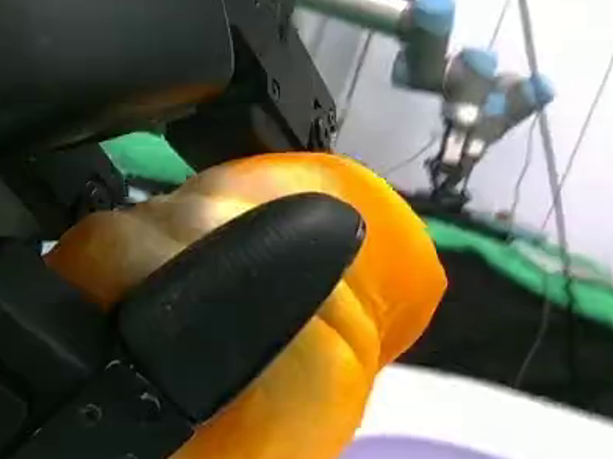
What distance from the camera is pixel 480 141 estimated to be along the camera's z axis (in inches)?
52.09

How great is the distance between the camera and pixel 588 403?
806mm

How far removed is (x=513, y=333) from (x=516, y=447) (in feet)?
1.27

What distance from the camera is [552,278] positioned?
2.633 feet

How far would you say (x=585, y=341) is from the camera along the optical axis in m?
0.80

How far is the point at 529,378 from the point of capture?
0.80 meters

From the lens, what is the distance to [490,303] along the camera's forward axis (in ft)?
2.61

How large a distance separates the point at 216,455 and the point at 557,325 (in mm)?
784

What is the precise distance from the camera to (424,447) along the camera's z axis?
0.29m

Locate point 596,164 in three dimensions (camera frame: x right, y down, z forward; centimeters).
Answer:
(93.0, -20.8, 209.2)

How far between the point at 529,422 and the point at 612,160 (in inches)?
71.91

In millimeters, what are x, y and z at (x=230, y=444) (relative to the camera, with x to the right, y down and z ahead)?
(-11, 33, 91)

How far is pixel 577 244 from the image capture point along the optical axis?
2.10 metres

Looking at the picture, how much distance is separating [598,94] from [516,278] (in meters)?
1.51

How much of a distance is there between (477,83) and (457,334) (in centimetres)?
62.6

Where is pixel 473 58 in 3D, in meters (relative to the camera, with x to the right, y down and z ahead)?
(0.320, -0.333, 1.246)

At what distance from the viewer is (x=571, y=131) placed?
6.807ft

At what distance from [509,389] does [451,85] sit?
2.181 ft
